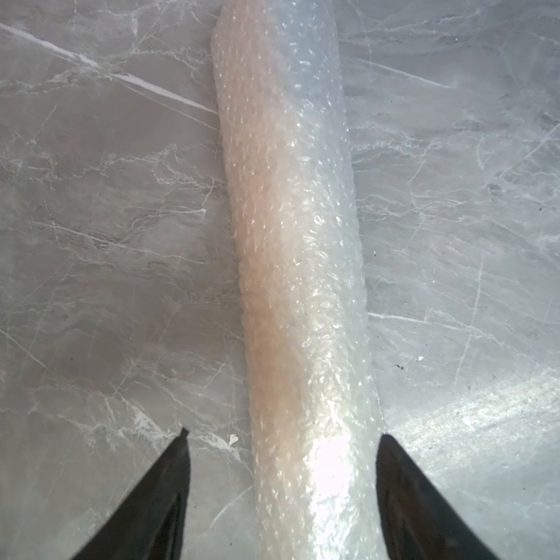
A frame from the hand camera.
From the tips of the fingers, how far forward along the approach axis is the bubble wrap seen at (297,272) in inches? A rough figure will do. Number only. 3
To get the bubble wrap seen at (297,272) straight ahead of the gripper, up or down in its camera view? up
